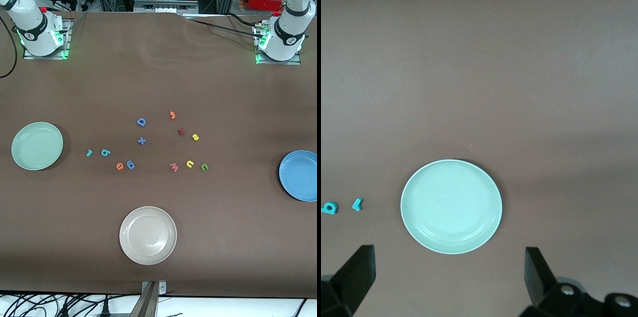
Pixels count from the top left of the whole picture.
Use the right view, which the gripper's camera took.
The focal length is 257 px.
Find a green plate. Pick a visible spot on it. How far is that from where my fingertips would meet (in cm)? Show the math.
Where the fingertips would meet: pixel (452, 252), depth: about 16.4 cm
Green plate: pixel (452, 206), depth: about 52.1 cm
Forward = object depth - fingertip depth = 52.1 - 16.4 = 35.7 cm
Right of the fingertips: about -2.4 cm
Down from the fingertips: about 3.6 cm
Straight-line distance = sqrt(forward^2 + right^2 + down^2) = sqrt(35.7^2 + (-2.4)^2 + 3.6^2) = 36.0 cm
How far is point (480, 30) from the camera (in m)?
0.453
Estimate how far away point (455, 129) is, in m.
0.492
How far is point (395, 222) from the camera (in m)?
0.538
